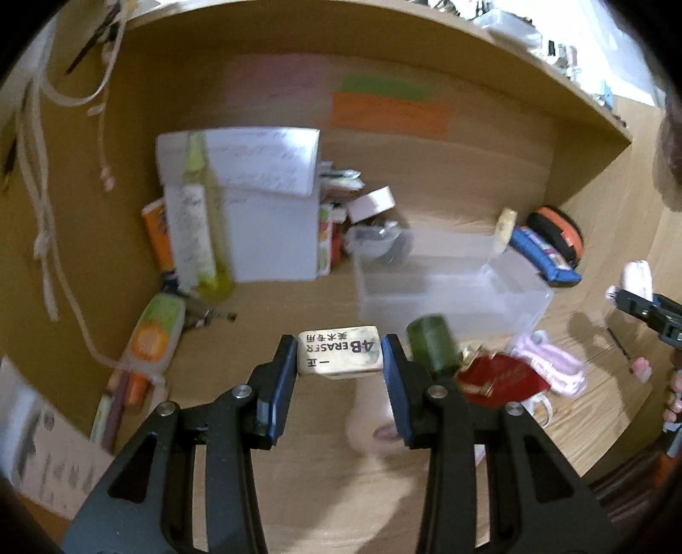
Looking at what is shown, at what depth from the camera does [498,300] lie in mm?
257

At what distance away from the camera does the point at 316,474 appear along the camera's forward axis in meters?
0.17

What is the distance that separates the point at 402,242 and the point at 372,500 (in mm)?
337

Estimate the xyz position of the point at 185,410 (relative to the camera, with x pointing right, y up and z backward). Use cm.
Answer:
(-5.4, -4.6, -7.0)

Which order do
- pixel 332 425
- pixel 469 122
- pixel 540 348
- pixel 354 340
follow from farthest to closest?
pixel 469 122 → pixel 540 348 → pixel 332 425 → pixel 354 340

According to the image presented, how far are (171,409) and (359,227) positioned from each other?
337 millimetres

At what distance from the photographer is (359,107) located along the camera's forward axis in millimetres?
363

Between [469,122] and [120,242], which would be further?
[469,122]

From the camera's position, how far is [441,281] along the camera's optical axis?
1.316 ft

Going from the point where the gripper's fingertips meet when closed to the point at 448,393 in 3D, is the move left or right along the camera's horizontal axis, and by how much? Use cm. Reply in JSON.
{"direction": "right", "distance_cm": 3.4}

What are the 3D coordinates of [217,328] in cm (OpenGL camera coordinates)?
(-15.0, -6.3, -28.9)

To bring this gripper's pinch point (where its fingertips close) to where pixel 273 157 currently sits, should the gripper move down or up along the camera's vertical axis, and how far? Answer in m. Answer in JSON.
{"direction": "up", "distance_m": 0.158}

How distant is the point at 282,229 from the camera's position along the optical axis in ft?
1.10

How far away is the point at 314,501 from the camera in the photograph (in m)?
0.14

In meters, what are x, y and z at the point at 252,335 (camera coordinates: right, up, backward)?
(-0.103, -0.068, -0.287)

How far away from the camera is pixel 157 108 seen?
0.24 metres

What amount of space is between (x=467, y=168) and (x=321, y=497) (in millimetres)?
548

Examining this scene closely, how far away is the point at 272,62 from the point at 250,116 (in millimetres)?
98

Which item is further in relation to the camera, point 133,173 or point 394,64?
point 394,64

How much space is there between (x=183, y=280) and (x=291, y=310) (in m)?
0.17

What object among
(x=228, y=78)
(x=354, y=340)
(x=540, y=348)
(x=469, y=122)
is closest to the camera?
(x=354, y=340)

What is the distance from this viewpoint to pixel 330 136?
0.39 meters

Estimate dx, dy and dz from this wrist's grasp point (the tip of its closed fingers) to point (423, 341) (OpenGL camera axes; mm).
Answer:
(71, -21, -84)

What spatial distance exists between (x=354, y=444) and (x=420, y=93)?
0.50 meters

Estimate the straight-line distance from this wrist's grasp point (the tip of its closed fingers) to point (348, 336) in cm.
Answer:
1.1

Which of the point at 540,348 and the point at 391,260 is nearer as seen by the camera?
the point at 540,348

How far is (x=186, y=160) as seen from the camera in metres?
0.23
